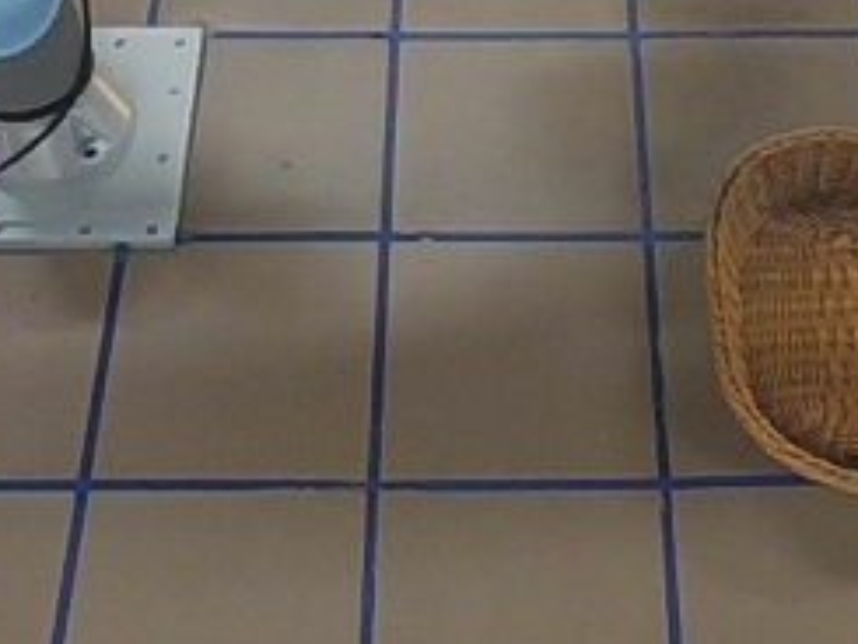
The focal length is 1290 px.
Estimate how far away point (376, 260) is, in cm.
116.9
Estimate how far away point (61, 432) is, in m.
1.088
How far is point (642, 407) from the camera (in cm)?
109.5
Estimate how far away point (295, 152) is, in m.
1.229
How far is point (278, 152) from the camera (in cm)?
122.8
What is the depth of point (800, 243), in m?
1.156
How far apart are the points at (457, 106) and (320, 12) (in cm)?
18.6
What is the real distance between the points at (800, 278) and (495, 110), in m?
0.338
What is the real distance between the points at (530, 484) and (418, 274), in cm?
22.4
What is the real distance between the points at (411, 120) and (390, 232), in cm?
13.0
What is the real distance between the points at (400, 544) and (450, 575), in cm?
4.7
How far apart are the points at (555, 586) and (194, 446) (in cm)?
32.3
